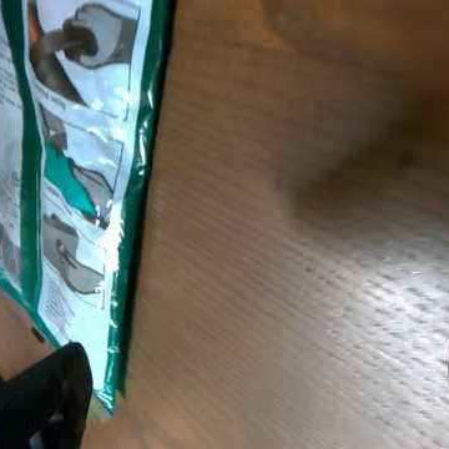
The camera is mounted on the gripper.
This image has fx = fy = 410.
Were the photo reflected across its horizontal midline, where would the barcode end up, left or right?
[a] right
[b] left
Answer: b
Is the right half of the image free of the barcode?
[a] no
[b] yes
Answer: b
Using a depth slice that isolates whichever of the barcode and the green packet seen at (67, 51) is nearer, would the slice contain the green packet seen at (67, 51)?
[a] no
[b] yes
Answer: b
